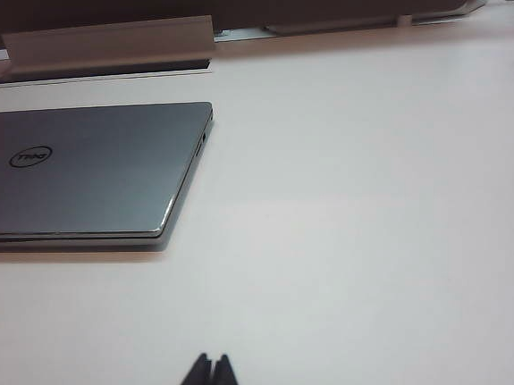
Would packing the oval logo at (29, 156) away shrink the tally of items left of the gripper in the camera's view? yes
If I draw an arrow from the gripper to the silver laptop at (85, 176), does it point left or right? left
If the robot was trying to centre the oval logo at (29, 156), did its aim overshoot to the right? yes
